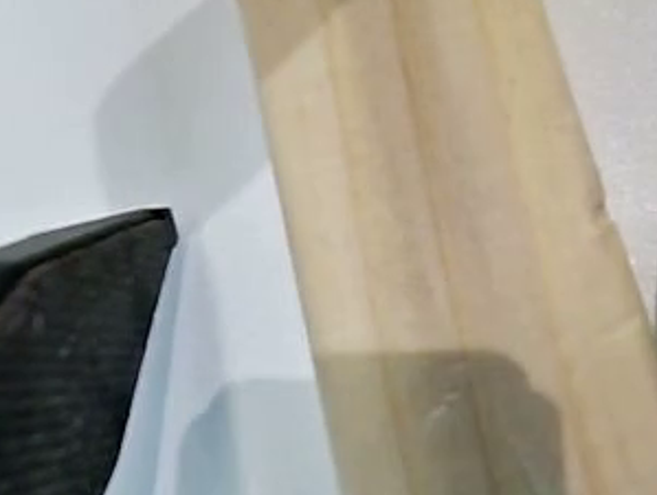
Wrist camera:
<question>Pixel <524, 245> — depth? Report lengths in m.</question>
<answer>0.077</answer>
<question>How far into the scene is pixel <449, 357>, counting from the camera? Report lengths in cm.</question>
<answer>7.7</answer>
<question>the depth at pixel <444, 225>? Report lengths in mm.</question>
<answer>80</answer>
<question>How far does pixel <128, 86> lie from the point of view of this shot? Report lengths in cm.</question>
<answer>11.8</answer>
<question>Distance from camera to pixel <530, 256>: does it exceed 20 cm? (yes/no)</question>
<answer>no</answer>
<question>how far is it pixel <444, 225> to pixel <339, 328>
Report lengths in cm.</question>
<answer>1.8</answer>
